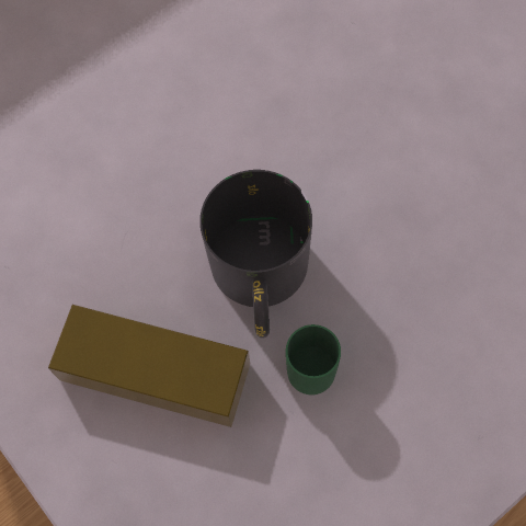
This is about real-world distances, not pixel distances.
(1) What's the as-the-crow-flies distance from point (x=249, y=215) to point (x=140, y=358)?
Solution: About 14.1 cm.
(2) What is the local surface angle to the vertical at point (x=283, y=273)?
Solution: About 1°.
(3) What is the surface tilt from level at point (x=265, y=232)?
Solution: About 0°.
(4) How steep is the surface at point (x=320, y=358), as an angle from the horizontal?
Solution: About 0°.
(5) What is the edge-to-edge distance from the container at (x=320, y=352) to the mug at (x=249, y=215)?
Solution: About 1.5 cm.
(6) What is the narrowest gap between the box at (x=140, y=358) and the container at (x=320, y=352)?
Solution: About 2.6 cm.
